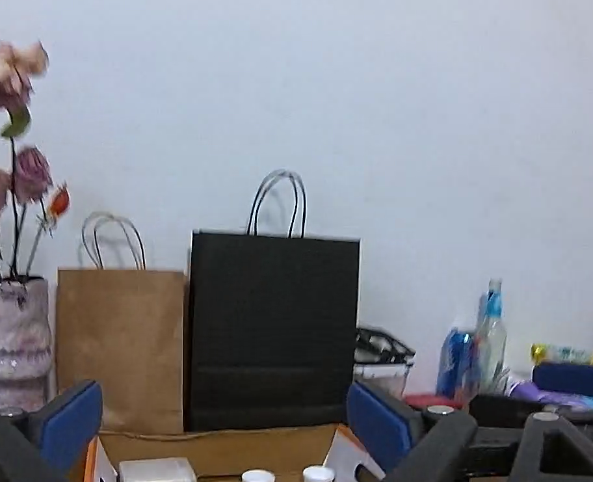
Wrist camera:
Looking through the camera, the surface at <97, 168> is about 76 cm away.
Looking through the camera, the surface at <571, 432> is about 8 cm away.
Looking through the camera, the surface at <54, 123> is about 73 cm away.
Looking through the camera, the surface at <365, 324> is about 89 cm away.
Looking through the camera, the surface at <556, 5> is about 106 cm away.
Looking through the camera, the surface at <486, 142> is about 97 cm away.
